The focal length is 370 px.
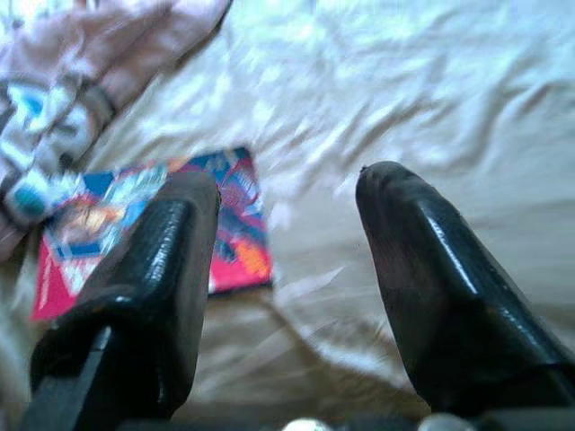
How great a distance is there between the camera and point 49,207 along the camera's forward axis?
33.7 centimetres

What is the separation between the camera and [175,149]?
39.7cm

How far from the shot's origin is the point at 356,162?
38.6 centimetres

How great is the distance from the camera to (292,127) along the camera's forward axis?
1.348ft

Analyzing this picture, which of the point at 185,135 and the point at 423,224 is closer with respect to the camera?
the point at 423,224

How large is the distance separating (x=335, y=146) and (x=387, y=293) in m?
0.326

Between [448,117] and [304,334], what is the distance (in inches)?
11.73

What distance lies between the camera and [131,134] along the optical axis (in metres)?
0.407

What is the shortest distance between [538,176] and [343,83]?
0.790 feet

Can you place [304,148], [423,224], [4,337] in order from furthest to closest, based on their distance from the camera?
[304,148] → [4,337] → [423,224]

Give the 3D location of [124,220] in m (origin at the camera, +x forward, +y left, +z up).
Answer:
(0.347, 0.155, -0.008)

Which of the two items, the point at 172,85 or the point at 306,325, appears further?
the point at 172,85

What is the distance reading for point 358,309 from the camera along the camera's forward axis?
316 millimetres

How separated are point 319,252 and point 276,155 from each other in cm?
12.1

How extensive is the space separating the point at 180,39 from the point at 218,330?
0.361m

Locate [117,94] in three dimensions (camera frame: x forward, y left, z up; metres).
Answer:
(0.417, 0.196, 0.138)

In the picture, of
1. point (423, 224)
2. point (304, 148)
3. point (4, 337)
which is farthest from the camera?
point (304, 148)

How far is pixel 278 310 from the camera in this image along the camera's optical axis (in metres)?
0.315

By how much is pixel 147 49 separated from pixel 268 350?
1.226ft

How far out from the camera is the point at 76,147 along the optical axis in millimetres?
383

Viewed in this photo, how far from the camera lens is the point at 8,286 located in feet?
1.037

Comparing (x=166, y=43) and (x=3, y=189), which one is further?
(x=166, y=43)

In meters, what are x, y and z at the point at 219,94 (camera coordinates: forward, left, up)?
(0.437, 0.079, 0.144)
